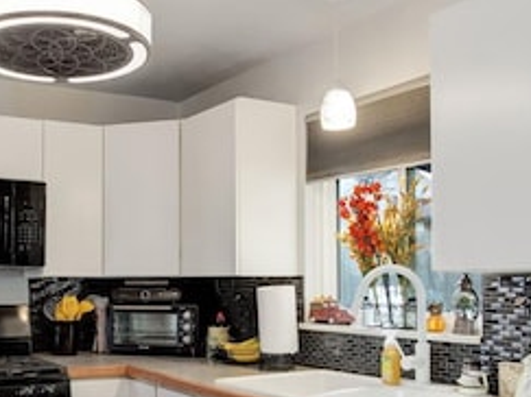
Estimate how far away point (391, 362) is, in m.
2.560
